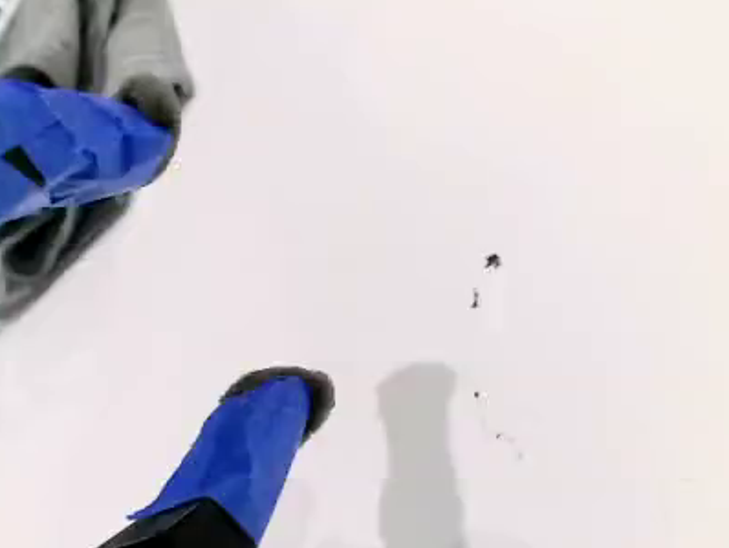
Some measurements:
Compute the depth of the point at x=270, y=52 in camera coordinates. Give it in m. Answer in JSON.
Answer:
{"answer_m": 0.311}
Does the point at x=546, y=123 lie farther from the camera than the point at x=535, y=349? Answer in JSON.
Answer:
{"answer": true}
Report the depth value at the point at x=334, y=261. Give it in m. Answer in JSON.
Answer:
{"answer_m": 0.221}
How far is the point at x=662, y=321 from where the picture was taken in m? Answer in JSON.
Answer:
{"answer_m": 0.143}
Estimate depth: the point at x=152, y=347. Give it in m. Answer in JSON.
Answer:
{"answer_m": 0.275}
